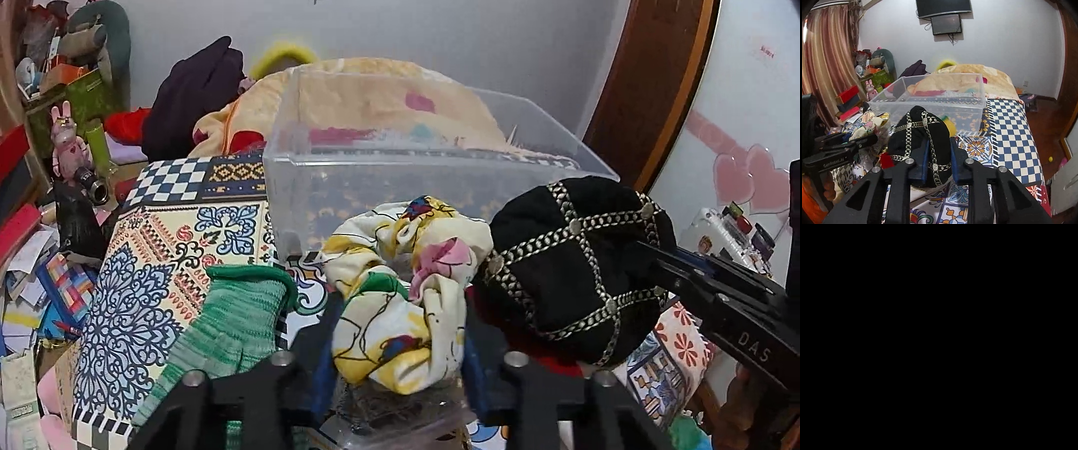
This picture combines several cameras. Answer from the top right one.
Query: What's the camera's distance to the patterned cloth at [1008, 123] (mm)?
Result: 211
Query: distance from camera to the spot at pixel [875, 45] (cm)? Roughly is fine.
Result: 148
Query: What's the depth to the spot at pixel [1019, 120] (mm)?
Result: 210
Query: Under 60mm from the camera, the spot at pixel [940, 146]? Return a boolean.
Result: False
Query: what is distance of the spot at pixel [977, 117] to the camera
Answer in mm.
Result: 170
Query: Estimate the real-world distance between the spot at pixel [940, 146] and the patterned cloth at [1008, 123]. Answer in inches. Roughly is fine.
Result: 7
